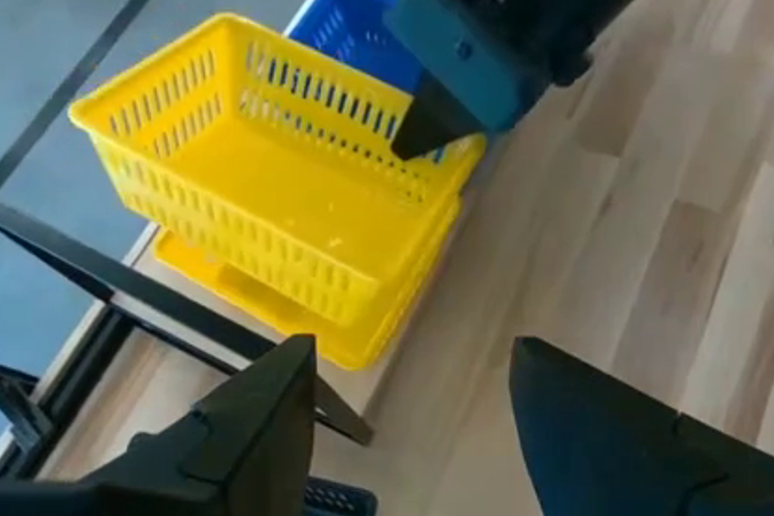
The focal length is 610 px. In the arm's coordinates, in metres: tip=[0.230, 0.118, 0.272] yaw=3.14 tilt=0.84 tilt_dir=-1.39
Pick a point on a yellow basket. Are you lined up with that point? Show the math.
Yellow basket: pixel (258, 155)
Spot straight below the gripper: (484, 508)
Gap right in the picture ≈ -0.120 m
Gap up in the picture ≈ 0.202 m
Picture right, in the arm's axes = (cos(yaw), sin(yaw)) = (cos(3.14), sin(3.14)) = (-1.000, 0.002)
Picture up, in the arm's axes = (-sin(yaw), cos(yaw)) = (-0.002, -1.000)
Move = gap right * picture right + gap up * picture up = -0.120 * (-1.000, 0.002) + 0.202 * (-0.002, -1.000) = (0.120, -0.202) m
New position = tip + move = (0.230, 0.118) + (0.120, -0.202) = (0.350, -0.084) m
Distance to move = sqrt(0.120^2 + (-0.202)^2) = 0.235 m
Lined up (within 0.02 m)? 0.235 >= 0.02, so no
